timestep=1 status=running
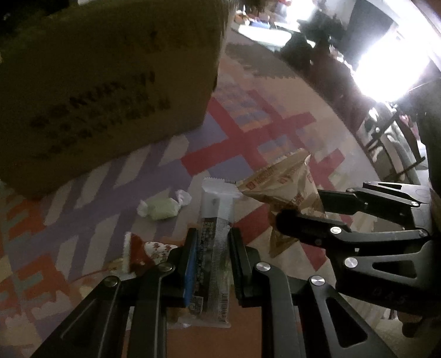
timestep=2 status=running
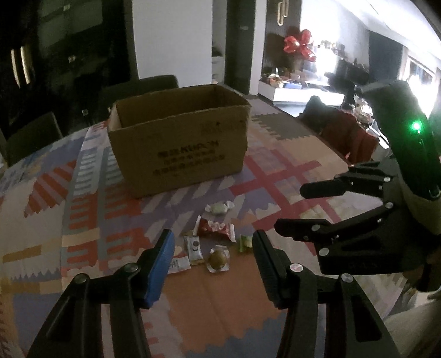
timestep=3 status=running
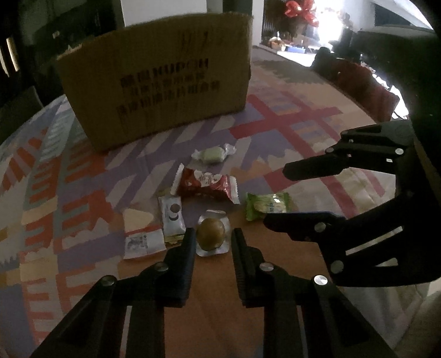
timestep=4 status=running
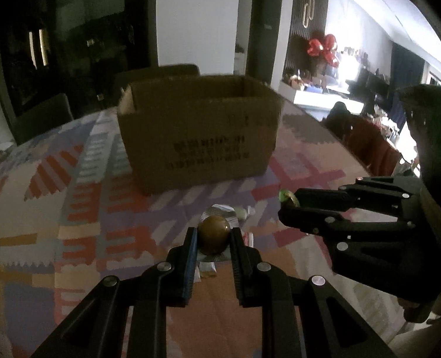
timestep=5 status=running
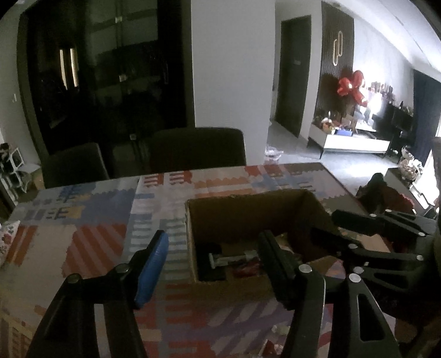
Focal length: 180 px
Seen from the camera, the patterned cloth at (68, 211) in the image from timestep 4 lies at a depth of 9.7 in.
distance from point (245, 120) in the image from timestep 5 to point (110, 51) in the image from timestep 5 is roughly 47.5 in
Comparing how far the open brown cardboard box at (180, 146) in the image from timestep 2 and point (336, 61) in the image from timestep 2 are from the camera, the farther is point (336, 61) in the image from timestep 2.
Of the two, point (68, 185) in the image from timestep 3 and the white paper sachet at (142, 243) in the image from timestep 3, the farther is point (68, 185) in the image from timestep 3.
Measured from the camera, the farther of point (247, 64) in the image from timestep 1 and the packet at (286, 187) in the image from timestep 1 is point (247, 64) in the image from timestep 1.
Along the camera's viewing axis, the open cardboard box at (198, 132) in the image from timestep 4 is 9.1 in out.
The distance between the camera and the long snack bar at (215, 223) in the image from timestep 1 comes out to 4.5 in.
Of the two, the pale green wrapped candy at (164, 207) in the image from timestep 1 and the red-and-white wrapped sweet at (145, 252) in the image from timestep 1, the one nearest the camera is the red-and-white wrapped sweet.
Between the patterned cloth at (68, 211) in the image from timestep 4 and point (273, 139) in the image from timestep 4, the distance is 15.4 in.
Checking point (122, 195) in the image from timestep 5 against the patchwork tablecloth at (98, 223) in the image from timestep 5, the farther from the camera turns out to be point (122, 195) in the image from timestep 5.
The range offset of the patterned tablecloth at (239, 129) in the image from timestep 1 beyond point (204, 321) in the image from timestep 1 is 5.9 in.
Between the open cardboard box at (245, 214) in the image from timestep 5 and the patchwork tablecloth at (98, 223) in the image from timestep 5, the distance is 16.2 in.
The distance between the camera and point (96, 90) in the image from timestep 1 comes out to 3.5 in.
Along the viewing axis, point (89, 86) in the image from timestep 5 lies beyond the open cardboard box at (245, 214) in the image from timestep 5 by 26.6 in.
